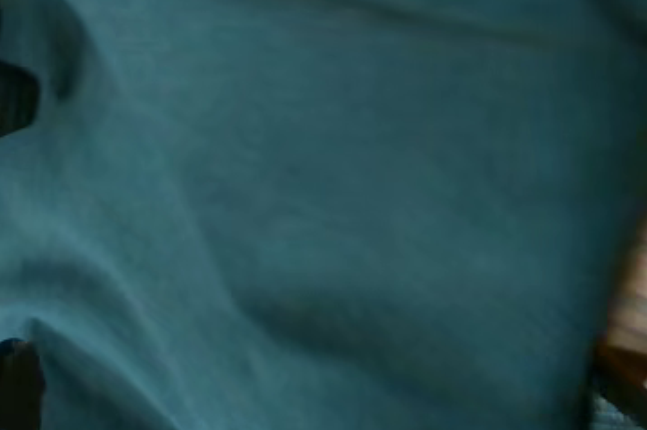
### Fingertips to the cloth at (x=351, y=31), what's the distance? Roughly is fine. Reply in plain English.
The distance separating the cloth at (x=351, y=31) from the fingertips is 6 cm.

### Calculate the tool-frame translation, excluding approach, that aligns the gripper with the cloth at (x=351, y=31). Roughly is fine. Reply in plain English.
To line the gripper up with the cloth at (x=351, y=31) in its own frame, it should move 1 cm to the right and 5 cm up.

